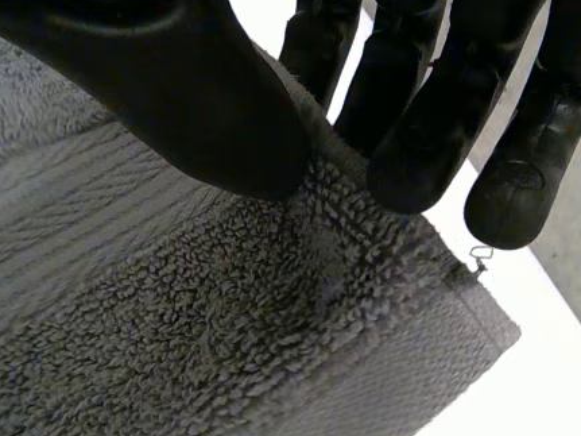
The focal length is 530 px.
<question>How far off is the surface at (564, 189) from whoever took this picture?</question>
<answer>55.7 centimeters</answer>
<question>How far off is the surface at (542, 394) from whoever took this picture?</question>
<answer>41.3 centimeters</answer>
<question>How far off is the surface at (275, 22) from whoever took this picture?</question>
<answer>49.6 centimeters</answer>
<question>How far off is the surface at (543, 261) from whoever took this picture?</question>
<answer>58.1 centimeters</answer>
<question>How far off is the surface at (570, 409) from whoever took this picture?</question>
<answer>43.4 centimeters</answer>
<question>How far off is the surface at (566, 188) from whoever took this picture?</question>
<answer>55.5 centimeters</answer>
